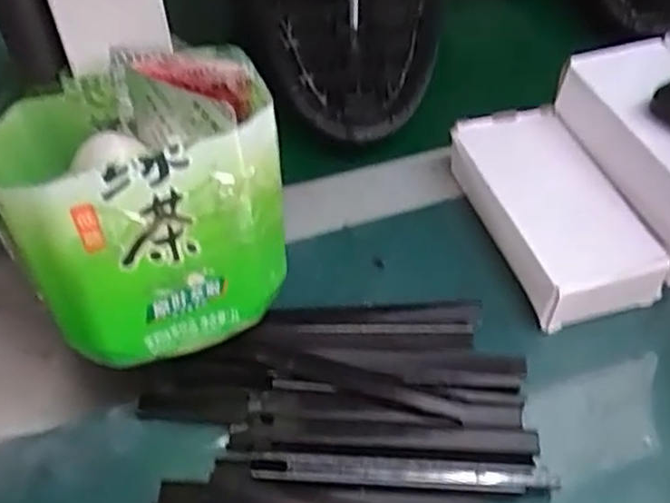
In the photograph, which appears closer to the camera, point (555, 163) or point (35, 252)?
point (35, 252)

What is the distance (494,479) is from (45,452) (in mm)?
192

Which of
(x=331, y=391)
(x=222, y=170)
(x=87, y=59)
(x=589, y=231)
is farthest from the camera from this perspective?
(x=589, y=231)

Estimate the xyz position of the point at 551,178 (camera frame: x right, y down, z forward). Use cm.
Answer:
(12.1, -4.0, 40.2)

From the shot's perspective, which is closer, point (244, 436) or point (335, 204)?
point (244, 436)

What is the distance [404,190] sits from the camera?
43.0cm

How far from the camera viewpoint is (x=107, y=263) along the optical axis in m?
0.264

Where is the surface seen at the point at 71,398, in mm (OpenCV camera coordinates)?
(-123, 68, 338)

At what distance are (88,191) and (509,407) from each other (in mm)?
198

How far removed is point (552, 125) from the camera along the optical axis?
42.2 cm

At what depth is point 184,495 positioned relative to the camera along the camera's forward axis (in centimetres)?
29.8

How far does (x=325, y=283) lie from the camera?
0.370 metres

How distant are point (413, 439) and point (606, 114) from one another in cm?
20.4

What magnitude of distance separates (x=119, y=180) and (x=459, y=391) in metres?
0.173

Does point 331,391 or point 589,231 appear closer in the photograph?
point 331,391

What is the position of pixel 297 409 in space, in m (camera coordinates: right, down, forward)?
(-0.016, 0.068, 0.313)

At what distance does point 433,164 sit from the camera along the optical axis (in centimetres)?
44.0

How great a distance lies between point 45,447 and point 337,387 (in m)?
0.130

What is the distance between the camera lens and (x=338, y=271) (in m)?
0.379

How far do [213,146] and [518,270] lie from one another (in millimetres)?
178

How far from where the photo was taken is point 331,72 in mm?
461

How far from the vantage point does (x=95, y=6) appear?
0.274 meters

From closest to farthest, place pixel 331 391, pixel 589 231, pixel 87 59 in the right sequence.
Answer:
pixel 87 59 < pixel 331 391 < pixel 589 231
